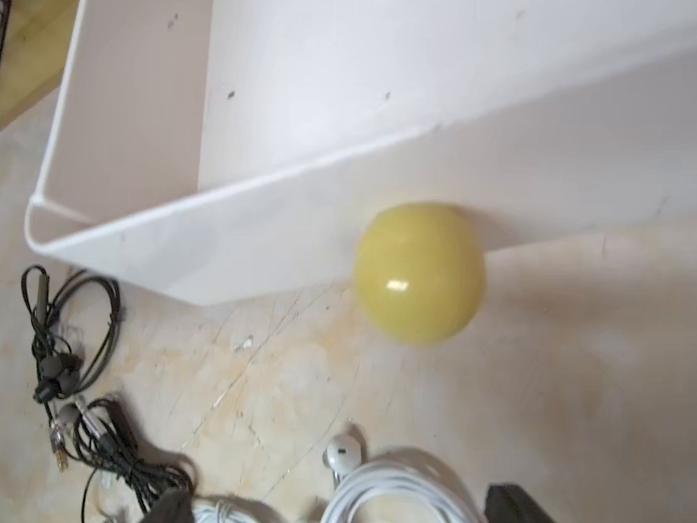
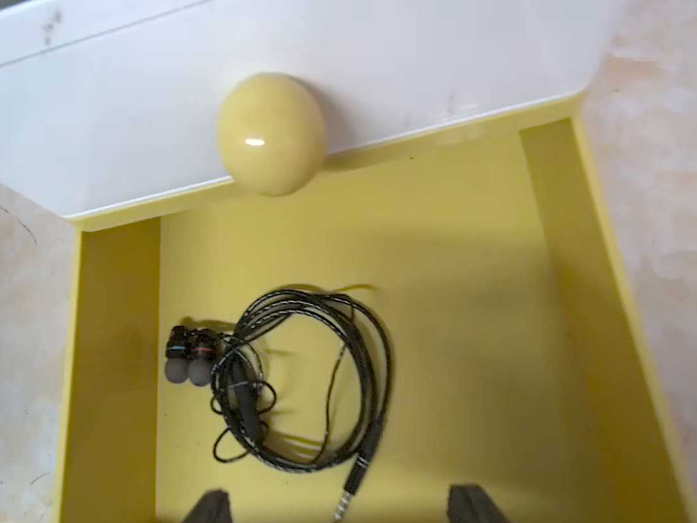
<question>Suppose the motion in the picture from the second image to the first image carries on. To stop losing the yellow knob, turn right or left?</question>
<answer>Right.</answer>
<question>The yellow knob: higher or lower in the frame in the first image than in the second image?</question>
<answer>Lower.</answer>
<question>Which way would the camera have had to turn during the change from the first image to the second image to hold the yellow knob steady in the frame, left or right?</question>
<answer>Left.</answer>
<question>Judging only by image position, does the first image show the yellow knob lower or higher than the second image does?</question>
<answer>Lower.</answer>
